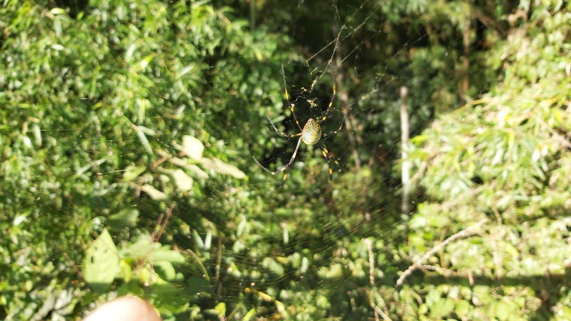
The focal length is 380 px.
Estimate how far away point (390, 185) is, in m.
1.253
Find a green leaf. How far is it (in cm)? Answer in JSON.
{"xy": [101, 262], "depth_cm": 48.6}
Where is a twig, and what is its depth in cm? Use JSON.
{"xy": [436, 249], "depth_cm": 95.6}
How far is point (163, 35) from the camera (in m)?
0.755
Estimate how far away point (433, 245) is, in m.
1.020
